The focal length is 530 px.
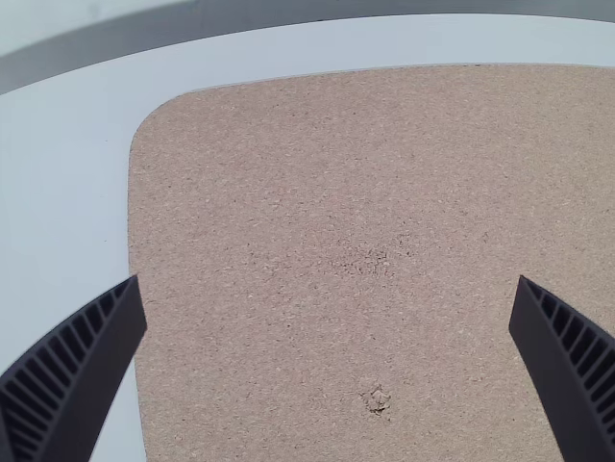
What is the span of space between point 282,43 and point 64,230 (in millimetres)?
176

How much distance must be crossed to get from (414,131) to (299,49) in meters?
0.090

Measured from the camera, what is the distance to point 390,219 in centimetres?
27.5

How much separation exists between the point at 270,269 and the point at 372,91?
12.0 cm

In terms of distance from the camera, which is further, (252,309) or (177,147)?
(177,147)

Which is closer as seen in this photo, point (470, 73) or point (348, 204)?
point (348, 204)

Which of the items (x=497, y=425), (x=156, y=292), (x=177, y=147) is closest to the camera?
(x=497, y=425)

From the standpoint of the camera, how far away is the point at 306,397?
245 mm

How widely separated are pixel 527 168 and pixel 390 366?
13.7 cm

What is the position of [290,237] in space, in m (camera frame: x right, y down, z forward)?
(-0.021, -0.002, 0.271)

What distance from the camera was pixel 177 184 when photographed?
0.921ft

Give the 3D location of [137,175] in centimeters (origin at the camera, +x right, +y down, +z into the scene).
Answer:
(-11.0, -3.7, 28.2)

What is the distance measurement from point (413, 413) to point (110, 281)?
0.172 metres

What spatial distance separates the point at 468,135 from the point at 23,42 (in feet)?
2.075

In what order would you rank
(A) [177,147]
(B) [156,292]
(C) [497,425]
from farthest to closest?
(A) [177,147]
(B) [156,292]
(C) [497,425]

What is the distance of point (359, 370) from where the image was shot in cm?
24.9

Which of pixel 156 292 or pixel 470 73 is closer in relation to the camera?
pixel 156 292

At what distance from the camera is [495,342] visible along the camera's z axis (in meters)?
0.255

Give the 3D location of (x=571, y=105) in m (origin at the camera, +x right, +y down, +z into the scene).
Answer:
(0.156, -0.088, 0.303)

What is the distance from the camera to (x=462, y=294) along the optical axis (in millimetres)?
263

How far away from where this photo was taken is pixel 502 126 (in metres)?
0.295

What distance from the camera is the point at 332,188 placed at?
0.280m

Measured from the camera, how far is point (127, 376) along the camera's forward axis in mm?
248
